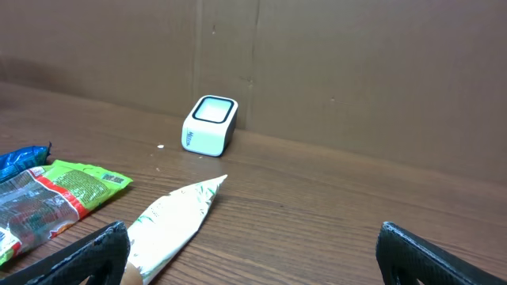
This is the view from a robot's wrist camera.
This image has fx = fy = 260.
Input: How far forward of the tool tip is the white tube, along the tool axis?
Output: 15.4 cm
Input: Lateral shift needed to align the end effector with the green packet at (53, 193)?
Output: Left by 25.0 cm
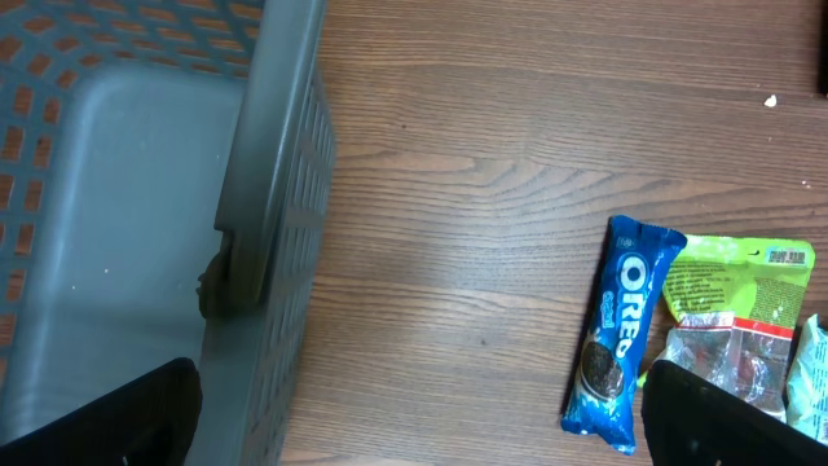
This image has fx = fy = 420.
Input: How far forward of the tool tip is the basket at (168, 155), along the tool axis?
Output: 30.3 cm
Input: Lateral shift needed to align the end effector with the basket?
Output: Left by 22.6 cm
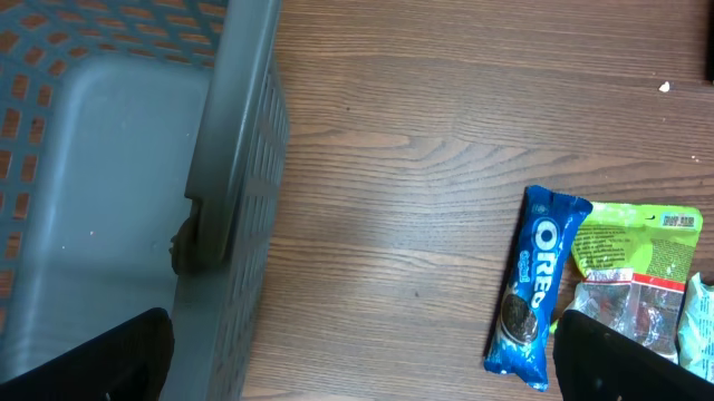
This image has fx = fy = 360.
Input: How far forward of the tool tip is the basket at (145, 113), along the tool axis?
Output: 31.4 cm
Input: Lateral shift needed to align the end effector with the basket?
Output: Left by 22.7 cm
